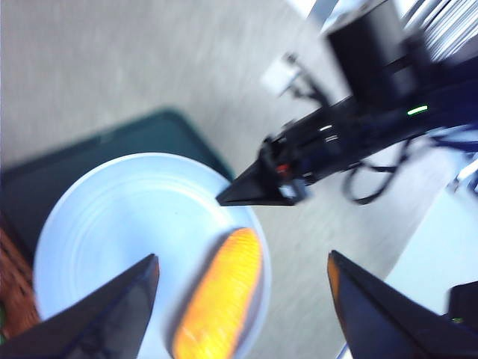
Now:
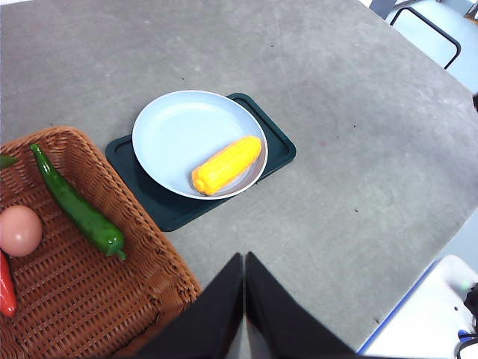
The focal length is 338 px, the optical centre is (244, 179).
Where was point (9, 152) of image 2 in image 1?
out of view
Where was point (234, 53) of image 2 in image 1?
[165, 64]
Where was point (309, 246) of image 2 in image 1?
hidden
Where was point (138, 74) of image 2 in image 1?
[42, 84]
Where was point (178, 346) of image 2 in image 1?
on the gripper
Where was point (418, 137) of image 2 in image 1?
hidden
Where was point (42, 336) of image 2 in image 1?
out of view
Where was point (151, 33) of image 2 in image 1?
[62, 34]
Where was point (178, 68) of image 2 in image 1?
[94, 78]
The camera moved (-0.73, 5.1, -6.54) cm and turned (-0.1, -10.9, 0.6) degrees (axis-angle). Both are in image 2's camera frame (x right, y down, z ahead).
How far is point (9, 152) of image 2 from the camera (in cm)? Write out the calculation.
Match in image 1: out of view, so can't triangulate
Estimated depth ≈ 39.6 cm
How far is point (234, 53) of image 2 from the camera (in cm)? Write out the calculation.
Match in image 1: (165, 64)
Lens distortion: small
With the camera's turn undone = (165, 64) rotated by (0.1, 10.9, -0.6) degrees = (229, 67)
Shift in y = 67 - 53 = 14 px
Pixels from centre = 67 - 179 = -112 px
Depth = (focal length * move down - pixels from centre * move ahead) / shift = (338 * 5.1 - (-112) * (-6.54)) / 14 = (1723.8 - 732.48) / 14 = 991.32 / 14 = 70.8 cm
